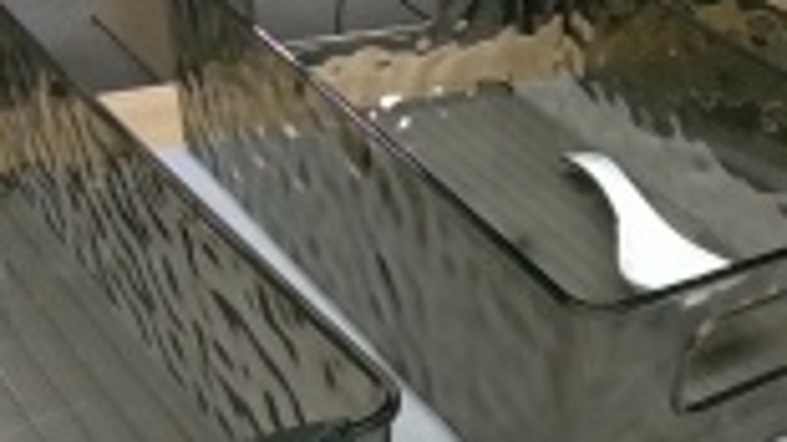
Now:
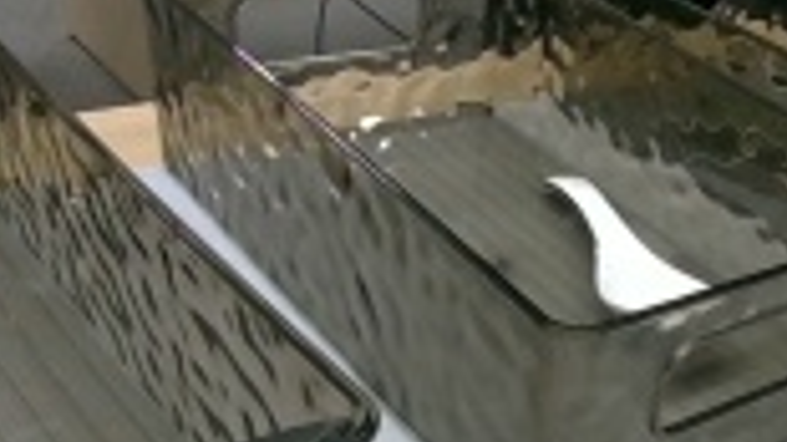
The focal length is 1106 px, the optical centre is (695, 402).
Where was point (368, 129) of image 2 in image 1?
[387, 108]
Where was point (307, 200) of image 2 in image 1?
[327, 180]
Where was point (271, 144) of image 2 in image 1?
[291, 124]
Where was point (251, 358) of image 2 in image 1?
[272, 338]
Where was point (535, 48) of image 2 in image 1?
[555, 24]
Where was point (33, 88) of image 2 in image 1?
[53, 70]
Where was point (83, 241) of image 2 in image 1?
[105, 222]
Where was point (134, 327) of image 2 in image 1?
[157, 308]
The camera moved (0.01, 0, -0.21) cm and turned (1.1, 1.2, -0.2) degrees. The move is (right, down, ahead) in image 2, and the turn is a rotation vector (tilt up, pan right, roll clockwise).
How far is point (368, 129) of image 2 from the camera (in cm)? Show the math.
Same point in image 1: (387, 108)
Lens distortion: small
With the camera's turn undone = (387, 108) rotated by (-1.1, -1.2, 0.2) degrees = (364, 128)
Shift in x = 364 − 368 = -4 px, too small to triangulate
Depth by eye ≈ 47.8 cm
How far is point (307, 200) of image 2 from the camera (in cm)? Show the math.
Same point in image 1: (327, 180)
Lens distortion: small
With the camera's turn undone = (327, 180) rotated by (-1.1, -1.2, 0.2) degrees = (303, 199)
Shift in x = 303 − 307 = -4 px, too small to triangulate
Depth by eye ≈ 33.3 cm
